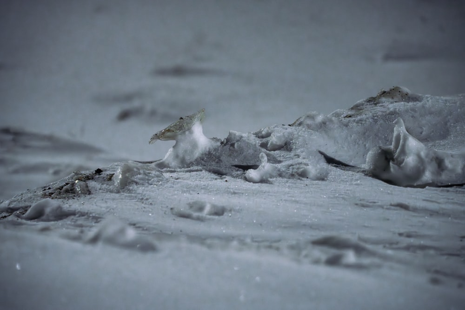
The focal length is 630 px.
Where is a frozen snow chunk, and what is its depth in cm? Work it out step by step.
Location: (120, 236)
Opposite edges: (91, 233), (154, 245)
Apparent size = √((154 - 91)² + (245 - 233)²) = 64 px
Actual size ≈ 13.0 cm
Depth = focal length × actual size / apparent size = 630 × 13.0 / 64 = 128.0 cm
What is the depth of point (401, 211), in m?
1.439
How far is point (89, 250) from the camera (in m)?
1.241
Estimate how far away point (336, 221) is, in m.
1.384
